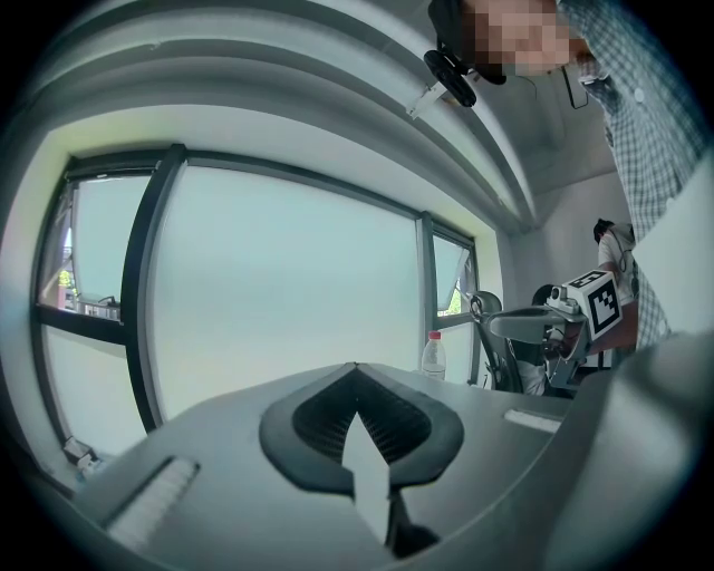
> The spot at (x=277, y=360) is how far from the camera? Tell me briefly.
Estimated at 74.4 cm.
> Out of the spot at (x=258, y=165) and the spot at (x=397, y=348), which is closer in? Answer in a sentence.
I'd say the spot at (x=258, y=165).
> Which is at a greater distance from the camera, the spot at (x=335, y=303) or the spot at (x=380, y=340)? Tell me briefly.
Farther: the spot at (x=380, y=340)
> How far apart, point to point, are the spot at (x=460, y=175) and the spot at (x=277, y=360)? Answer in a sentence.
My estimate is 174.5 cm.
